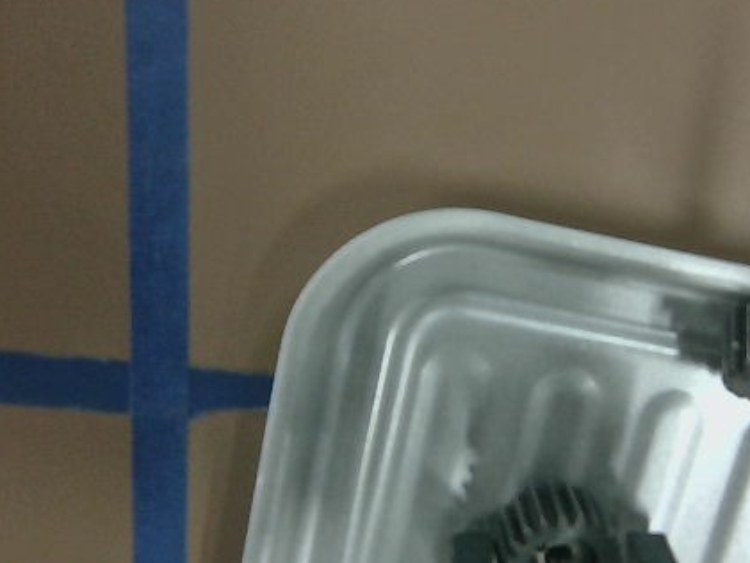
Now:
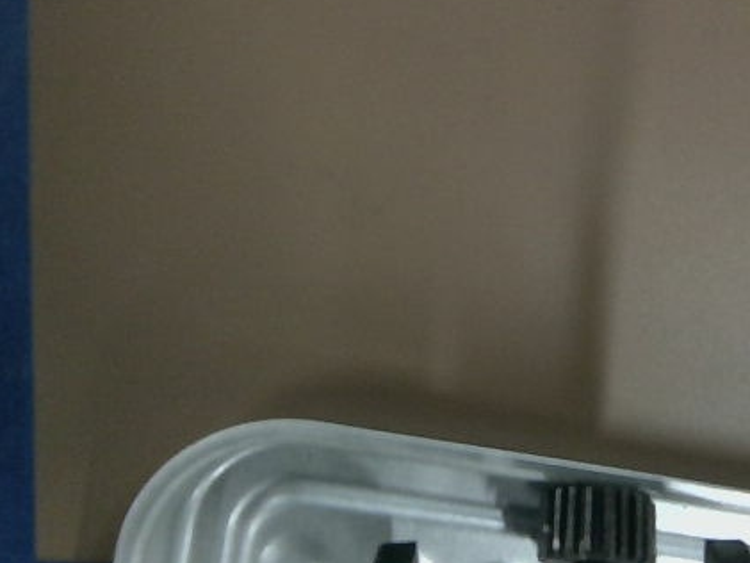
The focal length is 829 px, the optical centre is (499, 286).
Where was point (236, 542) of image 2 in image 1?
[395, 357]
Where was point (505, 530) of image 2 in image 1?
[679, 355]
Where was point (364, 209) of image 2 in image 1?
out of view
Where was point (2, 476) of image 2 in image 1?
[156, 275]
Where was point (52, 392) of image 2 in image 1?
[208, 186]
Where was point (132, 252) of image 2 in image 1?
[294, 31]
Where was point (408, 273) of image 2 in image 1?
[588, 63]
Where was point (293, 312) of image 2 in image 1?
[461, 105]
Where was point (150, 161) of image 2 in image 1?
out of view
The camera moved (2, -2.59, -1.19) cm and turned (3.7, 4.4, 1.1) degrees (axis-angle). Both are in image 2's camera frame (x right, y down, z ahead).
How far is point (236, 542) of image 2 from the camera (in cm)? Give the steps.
In image 1: (395, 357)
Lens distortion: small
Without the rotation = (395, 357) rotated by (-3.7, -4.4, -1.1) degrees = (330, 415)
Parallax in y = 415 - 542 = -127 px
Pixels from centre = 415 - 286 = 129 px
Depth = (focal length * move down - pixels from centre * move ahead) / parallax = (829 * (-2.59) - 129 * (-1.19)) / (-127) = (-2147.11 - (-153.51)) / (-127) = -1993.6 / (-127) = 15.7 cm
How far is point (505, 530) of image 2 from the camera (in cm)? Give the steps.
In image 1: (679, 355)
Lens distortion: small
Without the rotation = (679, 355) rotated by (-3.7, -4.4, -1.1) degrees = (616, 405)
Parallax in y = 405 - 530 = -125 px
Pixels from centre = 405 - 286 = 119 px
Depth = (focal length * move down - pixels from centre * move ahead) / parallax = (829 * (-2.59) - 119 * (-1.19)) / (-125) = (-2147.11 - (-141.61)) / (-125) = -2005.5 / (-125) = 16.0 cm
